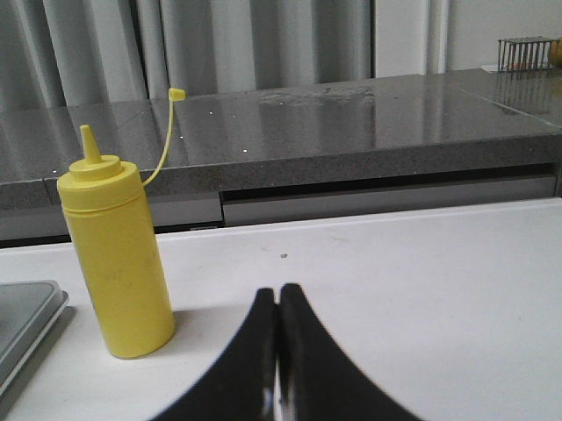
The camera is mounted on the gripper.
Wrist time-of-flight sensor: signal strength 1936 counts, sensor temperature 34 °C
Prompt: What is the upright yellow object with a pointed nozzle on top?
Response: A squeeze bottle.

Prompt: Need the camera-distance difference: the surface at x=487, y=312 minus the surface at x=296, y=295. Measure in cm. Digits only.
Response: 29

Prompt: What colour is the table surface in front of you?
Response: The table surface is white.

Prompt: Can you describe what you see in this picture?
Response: A yellow squeeze bottle stands on a white table beside a grey object at the left edge, with a dark stone-like surface behind and my dark gripper at the bottom.

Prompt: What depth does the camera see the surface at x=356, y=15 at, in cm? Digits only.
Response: 110

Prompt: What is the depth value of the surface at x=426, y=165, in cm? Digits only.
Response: 57

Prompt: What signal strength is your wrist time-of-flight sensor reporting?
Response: My wrist time-of-flight sensor reports a signal strength of 1936 counts.

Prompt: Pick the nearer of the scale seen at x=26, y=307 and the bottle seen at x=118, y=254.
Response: bottle

